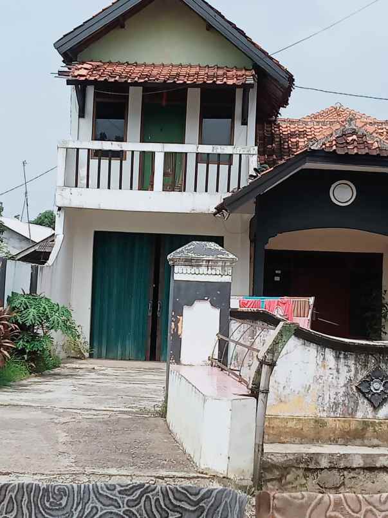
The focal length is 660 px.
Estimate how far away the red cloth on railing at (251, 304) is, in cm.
927.3
